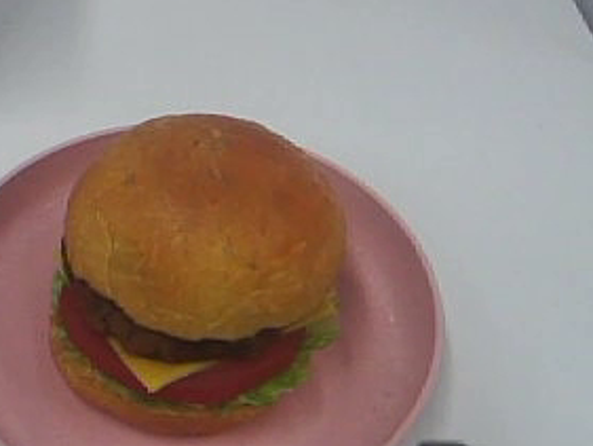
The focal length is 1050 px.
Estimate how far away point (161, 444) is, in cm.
40.7
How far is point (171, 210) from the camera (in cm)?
36.7
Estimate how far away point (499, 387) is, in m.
0.440
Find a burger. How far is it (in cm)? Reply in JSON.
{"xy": [193, 292], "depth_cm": 35.7}
